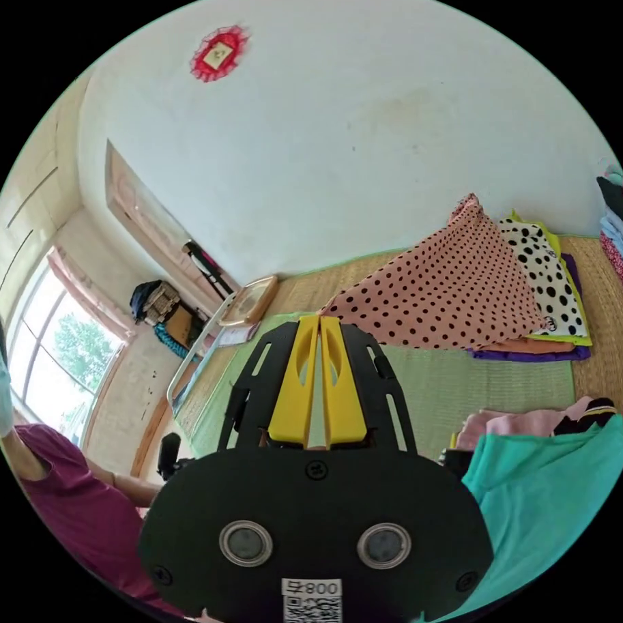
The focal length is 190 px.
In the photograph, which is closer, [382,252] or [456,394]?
[456,394]

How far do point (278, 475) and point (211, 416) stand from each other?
0.860 m

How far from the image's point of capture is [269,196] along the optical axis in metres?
0.708

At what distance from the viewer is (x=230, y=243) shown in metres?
1.043

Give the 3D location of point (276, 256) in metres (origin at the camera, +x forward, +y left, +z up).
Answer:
(0.995, 0.190, 0.293)

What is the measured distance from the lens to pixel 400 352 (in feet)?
1.409

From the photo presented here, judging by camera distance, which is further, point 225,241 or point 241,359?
point 225,241

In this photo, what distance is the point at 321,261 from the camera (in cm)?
89.6

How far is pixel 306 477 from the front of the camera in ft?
0.131

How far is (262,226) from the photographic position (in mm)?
856

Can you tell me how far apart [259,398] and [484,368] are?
1.420 ft

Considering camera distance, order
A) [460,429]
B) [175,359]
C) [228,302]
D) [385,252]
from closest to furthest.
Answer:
[460,429], [385,252], [228,302], [175,359]

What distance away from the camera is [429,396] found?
0.321 meters

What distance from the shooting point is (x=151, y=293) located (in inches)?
71.35

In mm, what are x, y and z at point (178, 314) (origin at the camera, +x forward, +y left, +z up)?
(2224, 1794, -15)

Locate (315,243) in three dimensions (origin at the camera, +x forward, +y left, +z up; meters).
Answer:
(0.825, -0.017, 0.301)

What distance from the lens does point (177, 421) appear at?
801 mm

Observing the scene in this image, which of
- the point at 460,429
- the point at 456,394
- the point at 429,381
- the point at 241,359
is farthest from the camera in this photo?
the point at 241,359

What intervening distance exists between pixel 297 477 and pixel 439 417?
15.00 inches

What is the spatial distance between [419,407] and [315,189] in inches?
28.88

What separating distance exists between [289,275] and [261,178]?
0.538m

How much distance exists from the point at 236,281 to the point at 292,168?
0.971 meters

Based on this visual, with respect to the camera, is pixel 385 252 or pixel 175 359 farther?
pixel 175 359
